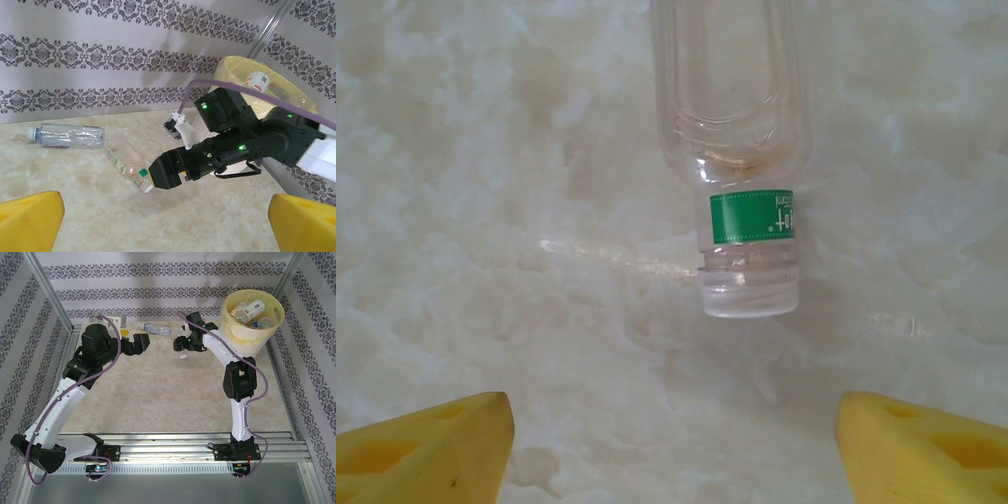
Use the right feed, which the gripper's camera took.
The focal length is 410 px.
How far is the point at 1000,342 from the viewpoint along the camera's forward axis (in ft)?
0.57

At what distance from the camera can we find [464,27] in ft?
0.78

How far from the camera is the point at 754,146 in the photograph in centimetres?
18.4

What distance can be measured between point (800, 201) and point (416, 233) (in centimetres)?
22.6

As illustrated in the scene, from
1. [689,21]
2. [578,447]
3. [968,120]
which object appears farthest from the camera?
[578,447]

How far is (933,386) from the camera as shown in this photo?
0.18 metres

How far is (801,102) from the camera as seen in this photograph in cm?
19.2

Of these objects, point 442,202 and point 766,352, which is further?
point 442,202

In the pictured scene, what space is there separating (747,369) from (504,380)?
14.1 cm

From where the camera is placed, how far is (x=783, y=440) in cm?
19.9

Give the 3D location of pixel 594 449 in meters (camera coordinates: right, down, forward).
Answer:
(-0.043, 0.107, 0.226)

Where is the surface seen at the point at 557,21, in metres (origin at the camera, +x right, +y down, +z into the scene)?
(-0.063, -0.128, 0.223)

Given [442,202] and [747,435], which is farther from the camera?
[442,202]

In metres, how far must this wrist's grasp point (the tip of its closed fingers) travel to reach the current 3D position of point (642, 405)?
0.13

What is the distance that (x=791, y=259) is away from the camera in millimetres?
160

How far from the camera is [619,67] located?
0.21 m

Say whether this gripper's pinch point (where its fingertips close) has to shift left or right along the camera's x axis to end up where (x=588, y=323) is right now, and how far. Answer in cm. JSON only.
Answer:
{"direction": "left", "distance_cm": 4.6}

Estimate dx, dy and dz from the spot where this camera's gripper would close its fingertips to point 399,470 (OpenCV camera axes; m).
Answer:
(-0.041, -0.003, -0.033)

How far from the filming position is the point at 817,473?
0.643 ft

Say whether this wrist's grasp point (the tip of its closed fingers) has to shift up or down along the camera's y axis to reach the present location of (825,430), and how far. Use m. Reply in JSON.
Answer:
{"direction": "down", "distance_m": 0.047}

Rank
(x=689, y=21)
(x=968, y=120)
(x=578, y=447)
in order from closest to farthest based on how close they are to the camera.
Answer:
1. (x=968, y=120)
2. (x=689, y=21)
3. (x=578, y=447)

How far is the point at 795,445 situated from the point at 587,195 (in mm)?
164

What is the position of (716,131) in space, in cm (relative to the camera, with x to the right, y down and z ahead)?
(2.1, -5.9, 19.4)

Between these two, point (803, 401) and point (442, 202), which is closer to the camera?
point (803, 401)

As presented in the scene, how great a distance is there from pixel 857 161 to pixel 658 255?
0.10 meters
